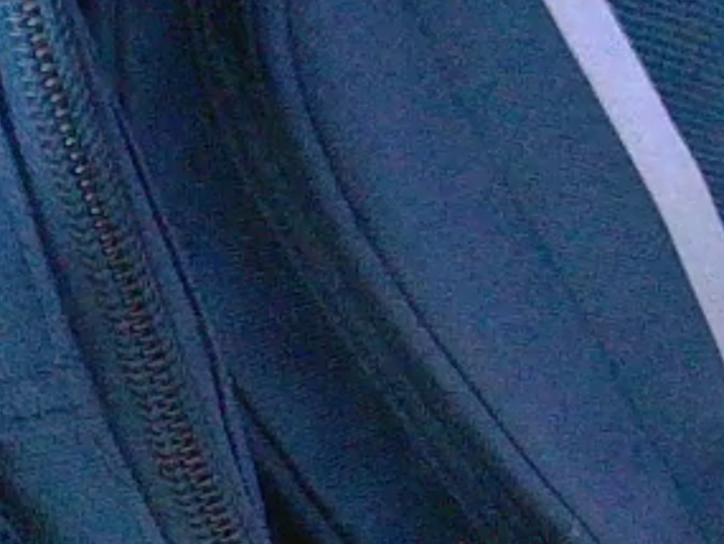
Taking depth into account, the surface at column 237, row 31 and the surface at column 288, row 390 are 6 cm apart.
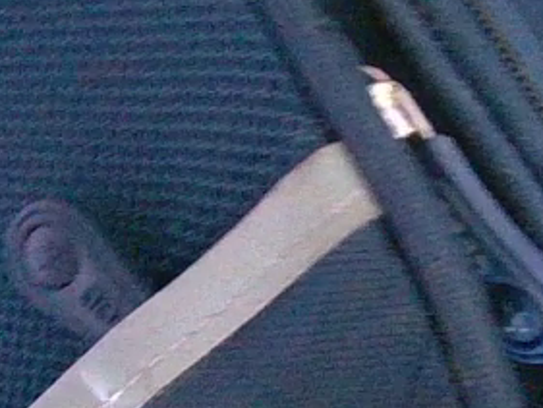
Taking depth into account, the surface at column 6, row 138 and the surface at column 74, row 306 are 3 cm apart.
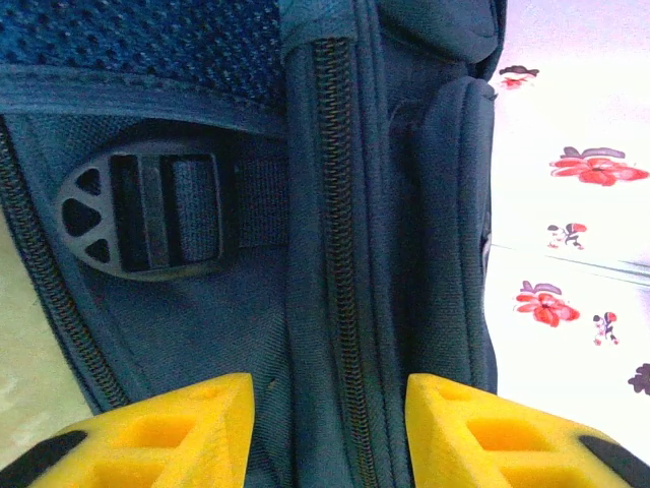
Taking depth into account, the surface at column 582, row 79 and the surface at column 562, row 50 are 5 cm apart.
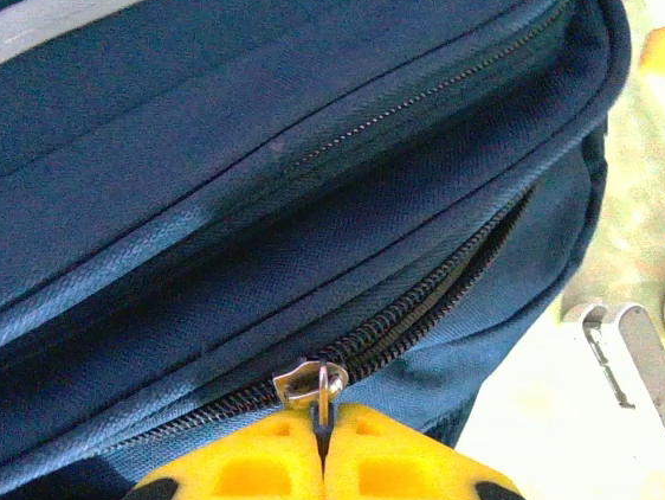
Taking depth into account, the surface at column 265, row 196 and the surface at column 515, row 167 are 6 cm apart.
